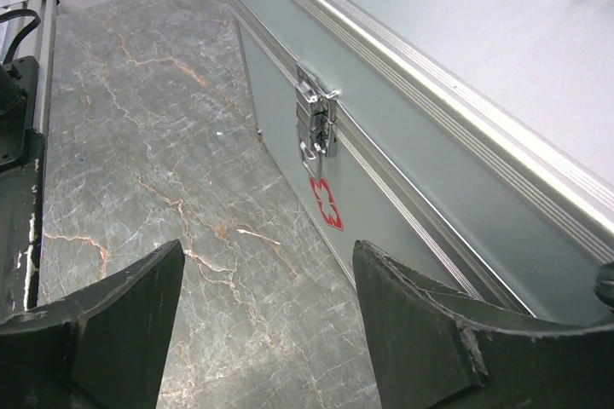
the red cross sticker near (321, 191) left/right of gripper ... right
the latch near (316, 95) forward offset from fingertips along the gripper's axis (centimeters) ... 5.3
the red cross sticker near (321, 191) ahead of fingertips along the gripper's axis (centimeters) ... 6.1
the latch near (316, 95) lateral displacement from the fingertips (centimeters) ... 2.1 to the right
